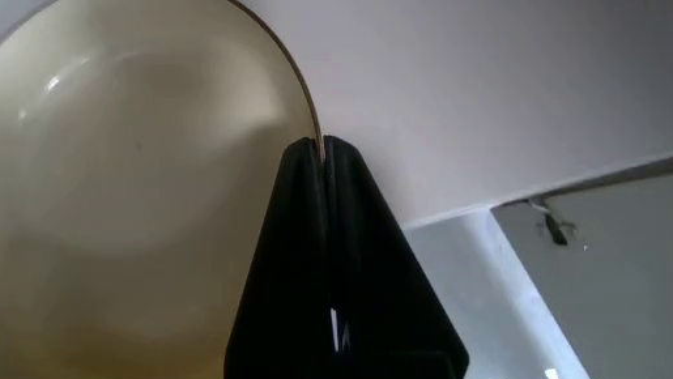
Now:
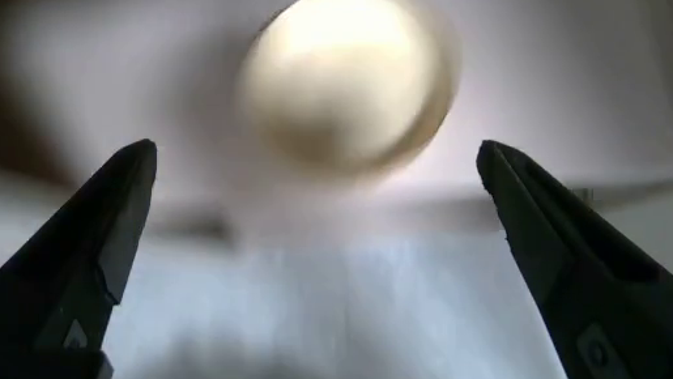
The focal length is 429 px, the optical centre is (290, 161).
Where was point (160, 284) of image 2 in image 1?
hidden
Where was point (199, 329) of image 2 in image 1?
out of view
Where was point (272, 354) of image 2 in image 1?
out of view
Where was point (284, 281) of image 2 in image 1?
hidden
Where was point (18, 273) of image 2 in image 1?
on the gripper
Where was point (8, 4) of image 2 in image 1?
out of view
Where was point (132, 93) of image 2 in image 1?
out of view
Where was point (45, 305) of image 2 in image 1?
on the gripper
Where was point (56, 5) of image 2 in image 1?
out of view
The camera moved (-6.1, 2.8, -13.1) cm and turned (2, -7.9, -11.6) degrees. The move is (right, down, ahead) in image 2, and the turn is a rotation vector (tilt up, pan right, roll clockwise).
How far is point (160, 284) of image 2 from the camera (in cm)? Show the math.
Same point in image 1: hidden, so can't triangulate
Depth ≈ 73.7 cm
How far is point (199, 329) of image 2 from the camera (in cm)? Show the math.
Same point in image 1: out of view, so can't triangulate
Depth ≈ 70.4 cm
